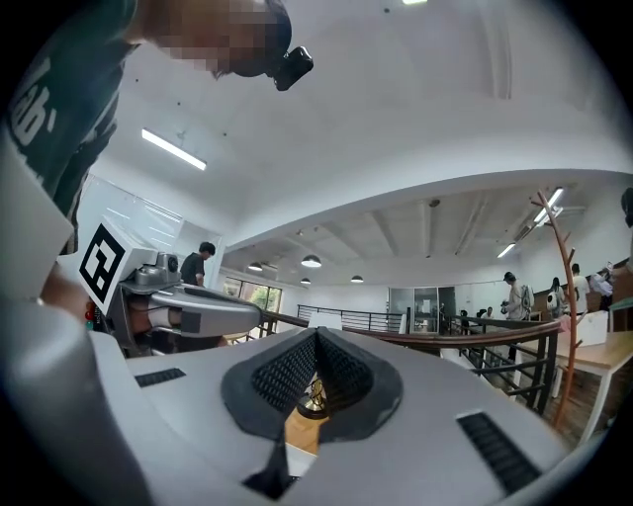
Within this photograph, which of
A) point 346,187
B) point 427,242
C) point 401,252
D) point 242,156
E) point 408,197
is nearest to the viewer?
point 408,197

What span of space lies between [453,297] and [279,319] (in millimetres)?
6317

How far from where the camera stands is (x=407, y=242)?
14.859ft

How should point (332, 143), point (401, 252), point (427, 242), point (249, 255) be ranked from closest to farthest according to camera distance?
1. point (332, 143)
2. point (427, 242)
3. point (401, 252)
4. point (249, 255)

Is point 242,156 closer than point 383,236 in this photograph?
Yes

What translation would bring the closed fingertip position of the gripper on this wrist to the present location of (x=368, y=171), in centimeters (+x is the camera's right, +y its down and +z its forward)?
(55.3, -92.3, 130.9)

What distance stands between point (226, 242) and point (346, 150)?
305.4 cm

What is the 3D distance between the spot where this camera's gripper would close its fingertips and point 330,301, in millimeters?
7172

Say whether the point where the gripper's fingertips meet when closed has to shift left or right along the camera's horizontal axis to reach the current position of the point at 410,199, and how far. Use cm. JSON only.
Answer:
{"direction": "right", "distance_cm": 86.1}

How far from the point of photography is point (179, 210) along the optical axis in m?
2.555

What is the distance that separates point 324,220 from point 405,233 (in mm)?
3499

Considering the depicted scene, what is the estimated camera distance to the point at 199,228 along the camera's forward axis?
10.232 feet

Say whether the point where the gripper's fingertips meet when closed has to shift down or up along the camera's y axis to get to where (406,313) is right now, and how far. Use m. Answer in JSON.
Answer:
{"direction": "down", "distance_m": 2.312}

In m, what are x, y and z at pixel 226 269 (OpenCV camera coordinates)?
(-3.641, 0.628, 5.452)

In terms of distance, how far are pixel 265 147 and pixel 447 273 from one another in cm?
679.7

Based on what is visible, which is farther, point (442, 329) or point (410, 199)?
point (442, 329)

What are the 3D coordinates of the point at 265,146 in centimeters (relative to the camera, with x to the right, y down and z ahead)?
(-94.0, -197.0, 232.6)

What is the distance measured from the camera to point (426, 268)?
197.96 inches

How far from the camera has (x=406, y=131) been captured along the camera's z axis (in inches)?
50.04

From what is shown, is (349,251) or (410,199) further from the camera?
(349,251)

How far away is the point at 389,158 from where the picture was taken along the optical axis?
4.307 feet

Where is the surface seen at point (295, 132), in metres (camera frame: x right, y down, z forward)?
(-0.356, -2.006, 2.068)

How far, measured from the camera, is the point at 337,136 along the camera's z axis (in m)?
1.987

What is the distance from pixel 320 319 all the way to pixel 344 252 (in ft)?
18.067

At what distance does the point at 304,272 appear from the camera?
25.428ft

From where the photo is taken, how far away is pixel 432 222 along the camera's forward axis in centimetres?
333.2

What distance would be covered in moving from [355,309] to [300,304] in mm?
2764
